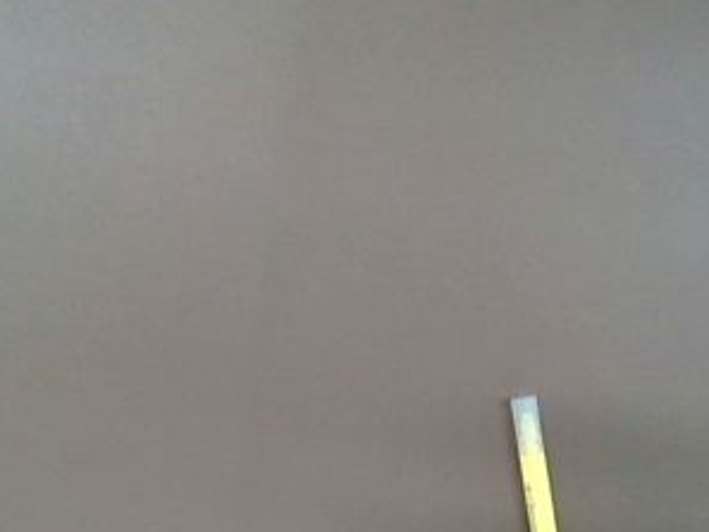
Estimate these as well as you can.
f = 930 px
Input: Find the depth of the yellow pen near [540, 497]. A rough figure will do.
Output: 58 cm
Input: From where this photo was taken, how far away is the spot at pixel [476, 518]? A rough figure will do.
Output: 58 cm
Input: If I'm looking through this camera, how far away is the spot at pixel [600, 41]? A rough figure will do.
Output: 57 cm
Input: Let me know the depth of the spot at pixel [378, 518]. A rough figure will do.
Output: 58 cm
